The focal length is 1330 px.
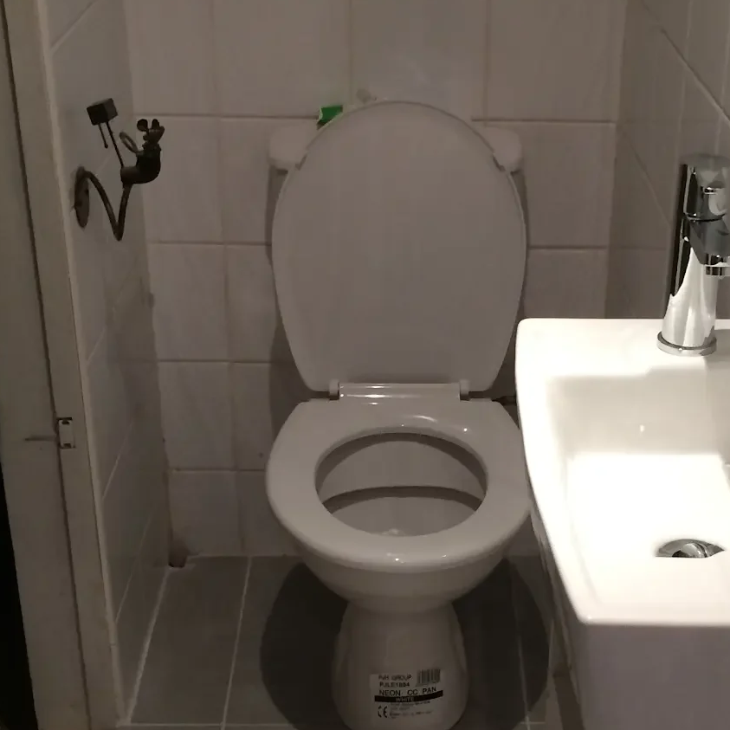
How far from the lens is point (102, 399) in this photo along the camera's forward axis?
1936 mm

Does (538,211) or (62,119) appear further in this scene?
(538,211)

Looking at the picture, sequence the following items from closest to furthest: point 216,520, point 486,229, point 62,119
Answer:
point 62,119
point 486,229
point 216,520

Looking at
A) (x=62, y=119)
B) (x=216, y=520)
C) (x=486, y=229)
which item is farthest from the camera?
(x=216, y=520)

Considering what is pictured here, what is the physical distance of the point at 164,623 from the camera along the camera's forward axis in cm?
228

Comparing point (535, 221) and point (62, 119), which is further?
point (535, 221)

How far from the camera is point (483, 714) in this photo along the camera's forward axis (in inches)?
80.7

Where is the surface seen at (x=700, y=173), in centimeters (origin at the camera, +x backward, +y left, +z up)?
(-117, -29, 17)

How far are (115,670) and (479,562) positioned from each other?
603 millimetres

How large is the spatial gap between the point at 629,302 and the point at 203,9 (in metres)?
0.78

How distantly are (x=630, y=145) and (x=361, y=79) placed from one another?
436 millimetres

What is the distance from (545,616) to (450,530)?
55cm

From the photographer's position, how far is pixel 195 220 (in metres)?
2.22

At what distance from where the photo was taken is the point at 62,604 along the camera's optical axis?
1.94 meters

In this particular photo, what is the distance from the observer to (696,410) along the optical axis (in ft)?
3.98

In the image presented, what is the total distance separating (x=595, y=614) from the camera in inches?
33.1

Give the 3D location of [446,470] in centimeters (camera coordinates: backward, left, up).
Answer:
(-206, -13, -16)

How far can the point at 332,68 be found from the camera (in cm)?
214

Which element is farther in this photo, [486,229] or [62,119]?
[486,229]

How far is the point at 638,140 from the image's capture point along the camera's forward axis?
6.52ft

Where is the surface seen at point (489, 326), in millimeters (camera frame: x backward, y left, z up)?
(-2094, -196, 59)

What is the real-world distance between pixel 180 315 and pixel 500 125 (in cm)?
62

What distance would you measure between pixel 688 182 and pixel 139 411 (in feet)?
3.97
